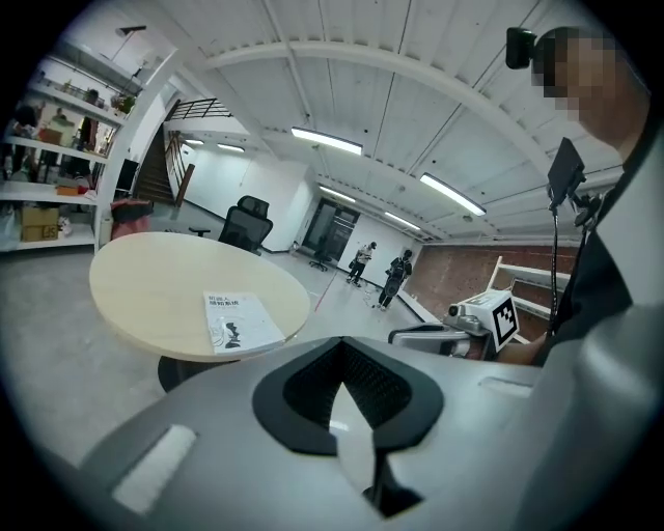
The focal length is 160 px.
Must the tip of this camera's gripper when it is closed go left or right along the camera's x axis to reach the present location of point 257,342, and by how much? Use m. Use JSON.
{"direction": "left", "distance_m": 0.210}

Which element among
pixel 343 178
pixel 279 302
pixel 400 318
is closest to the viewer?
pixel 279 302

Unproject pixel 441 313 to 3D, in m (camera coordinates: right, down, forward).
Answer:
(2.718, 1.297, 3.472)

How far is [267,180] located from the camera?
4.05 m

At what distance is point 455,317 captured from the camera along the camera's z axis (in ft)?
0.67

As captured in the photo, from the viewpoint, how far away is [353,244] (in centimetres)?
504.0

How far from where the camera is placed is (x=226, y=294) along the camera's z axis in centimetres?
48.6

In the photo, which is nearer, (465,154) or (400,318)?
(465,154)

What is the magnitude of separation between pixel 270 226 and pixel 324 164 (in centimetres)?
312.1

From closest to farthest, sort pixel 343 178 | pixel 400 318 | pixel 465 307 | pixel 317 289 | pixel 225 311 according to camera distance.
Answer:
pixel 465 307 → pixel 225 311 → pixel 317 289 → pixel 400 318 → pixel 343 178

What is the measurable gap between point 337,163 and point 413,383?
13.847 ft

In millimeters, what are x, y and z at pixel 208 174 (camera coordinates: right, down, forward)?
(-4302, -3002, 4015)

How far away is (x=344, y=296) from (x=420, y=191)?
281.4 centimetres

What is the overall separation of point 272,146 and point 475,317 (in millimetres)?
4909

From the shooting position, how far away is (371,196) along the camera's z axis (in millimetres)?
4600

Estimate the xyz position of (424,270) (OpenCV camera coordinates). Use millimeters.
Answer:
(3166, 245, 5109)

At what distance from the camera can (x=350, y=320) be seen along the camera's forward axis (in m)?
2.45

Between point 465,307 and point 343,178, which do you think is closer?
point 465,307

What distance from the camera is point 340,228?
501.2 cm

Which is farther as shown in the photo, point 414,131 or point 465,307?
point 414,131

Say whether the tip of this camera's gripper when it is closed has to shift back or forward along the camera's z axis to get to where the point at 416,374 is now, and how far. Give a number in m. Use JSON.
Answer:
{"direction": "back", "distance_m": 0.053}

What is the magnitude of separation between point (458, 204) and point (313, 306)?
3394mm

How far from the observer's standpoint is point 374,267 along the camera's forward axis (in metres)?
5.12

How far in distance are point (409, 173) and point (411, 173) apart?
0.04 metres

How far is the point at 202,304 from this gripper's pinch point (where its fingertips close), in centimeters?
48.8

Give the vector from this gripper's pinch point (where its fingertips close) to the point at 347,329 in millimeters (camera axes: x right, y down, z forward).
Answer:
(160, 897, 2038)

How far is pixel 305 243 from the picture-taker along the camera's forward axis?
5.12m
